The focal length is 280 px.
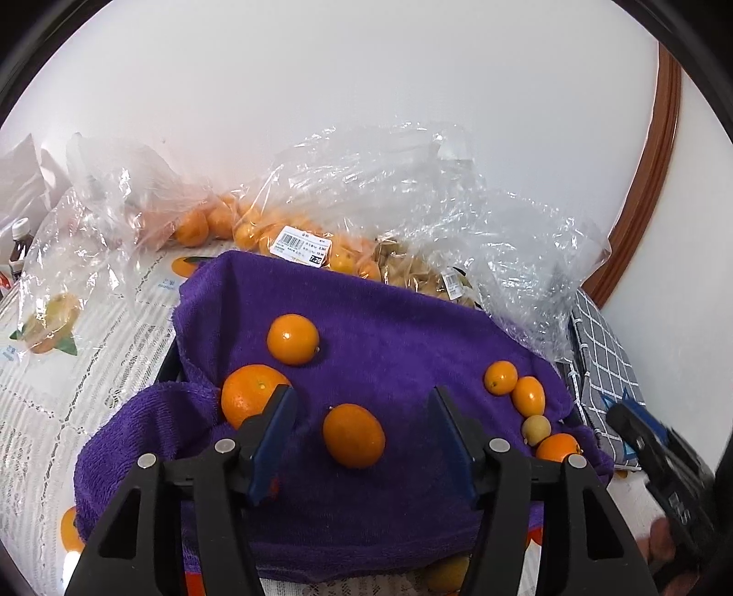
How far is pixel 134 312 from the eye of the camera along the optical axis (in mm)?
169

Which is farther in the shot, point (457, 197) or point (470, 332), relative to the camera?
point (457, 197)

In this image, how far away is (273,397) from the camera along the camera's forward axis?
10.6 cm

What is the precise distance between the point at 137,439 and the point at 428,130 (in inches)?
12.55

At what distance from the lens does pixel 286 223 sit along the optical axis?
0.944ft

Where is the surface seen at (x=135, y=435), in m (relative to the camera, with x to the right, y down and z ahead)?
(-0.095, 0.049, 0.082)

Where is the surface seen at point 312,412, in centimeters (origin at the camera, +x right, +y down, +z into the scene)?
(-3.0, 5.8, 16.6)

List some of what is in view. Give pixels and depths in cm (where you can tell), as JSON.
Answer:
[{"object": "bottle", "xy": [19, 243]}, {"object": "purple towel", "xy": [390, 349], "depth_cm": 23.7}, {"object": "orange fruit", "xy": [354, 436], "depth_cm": 13.5}, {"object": "bigger orange", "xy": [250, 394], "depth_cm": 12.9}]

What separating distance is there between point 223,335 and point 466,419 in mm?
154

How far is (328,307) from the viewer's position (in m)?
0.236

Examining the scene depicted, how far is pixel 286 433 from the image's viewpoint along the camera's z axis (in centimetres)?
10.0

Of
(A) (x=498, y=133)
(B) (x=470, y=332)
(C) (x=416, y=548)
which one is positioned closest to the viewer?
(C) (x=416, y=548)

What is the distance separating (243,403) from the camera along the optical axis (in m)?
0.126

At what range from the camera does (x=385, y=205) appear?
32.0 cm

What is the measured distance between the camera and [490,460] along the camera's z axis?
0.068 metres

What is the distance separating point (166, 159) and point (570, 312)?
0.588 m

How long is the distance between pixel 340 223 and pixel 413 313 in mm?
132

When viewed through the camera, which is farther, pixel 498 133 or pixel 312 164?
pixel 498 133
